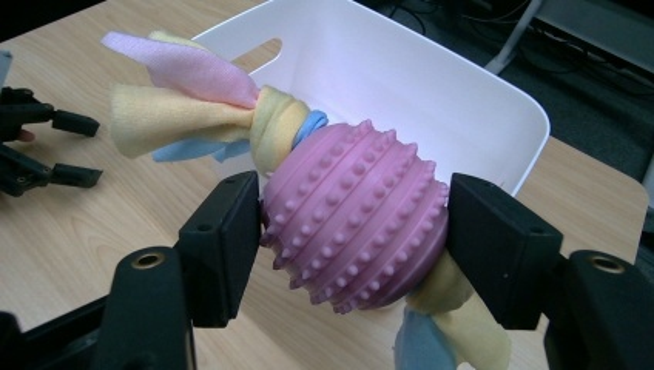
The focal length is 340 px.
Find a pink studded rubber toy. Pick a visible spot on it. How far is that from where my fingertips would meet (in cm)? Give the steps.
Where the fingertips would meet: pixel (352, 210), depth: about 11.2 cm
Pink studded rubber toy: pixel (355, 196), depth: about 8.8 cm
Forward = object depth - fingertip depth = 8.8 - 11.2 = -2.4 cm
Right of the fingertips: about -0.1 cm
Down from the fingertips: about -0.5 cm
Distance = sqrt(forward^2 + right^2 + down^2) = sqrt((-2.4)^2 + (-0.1)^2 + (-0.5)^2) = 2.5 cm
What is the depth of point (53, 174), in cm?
31.2
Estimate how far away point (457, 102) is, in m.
0.306
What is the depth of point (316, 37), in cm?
35.7
